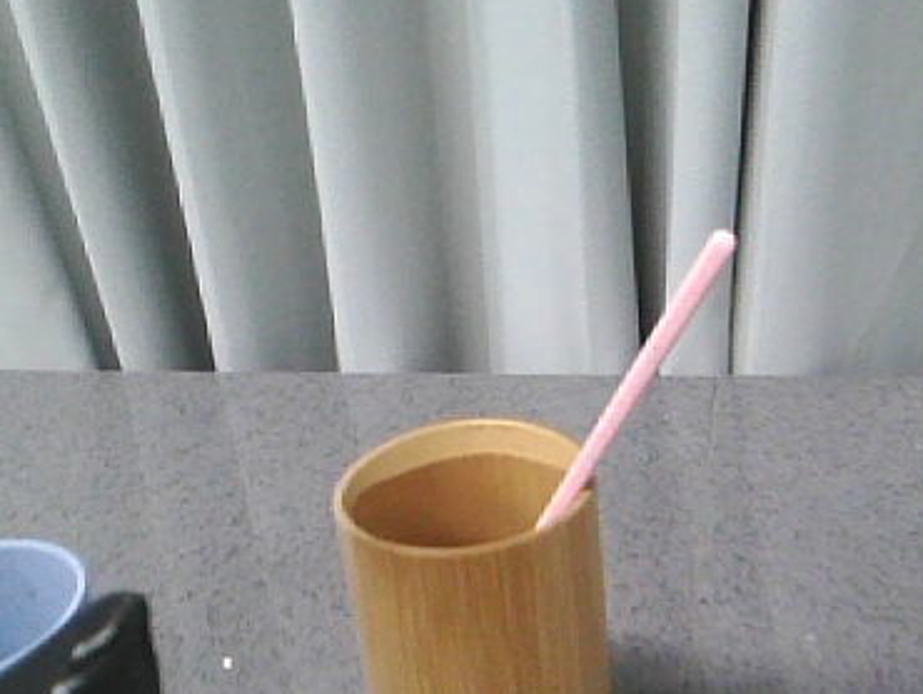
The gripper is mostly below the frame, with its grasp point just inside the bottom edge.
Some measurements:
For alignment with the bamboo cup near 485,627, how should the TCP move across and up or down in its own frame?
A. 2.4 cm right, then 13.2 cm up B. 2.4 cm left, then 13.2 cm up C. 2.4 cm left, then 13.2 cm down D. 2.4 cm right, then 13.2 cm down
C. 2.4 cm left, then 13.2 cm down
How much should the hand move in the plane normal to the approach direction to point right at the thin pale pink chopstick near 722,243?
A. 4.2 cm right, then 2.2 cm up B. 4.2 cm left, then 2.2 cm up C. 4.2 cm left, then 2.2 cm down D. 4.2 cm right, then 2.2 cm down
D. 4.2 cm right, then 2.2 cm down
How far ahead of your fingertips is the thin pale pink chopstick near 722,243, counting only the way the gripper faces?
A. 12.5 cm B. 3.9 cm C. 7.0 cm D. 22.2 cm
D. 22.2 cm
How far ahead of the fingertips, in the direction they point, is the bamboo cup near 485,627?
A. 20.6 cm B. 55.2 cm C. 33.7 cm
A. 20.6 cm
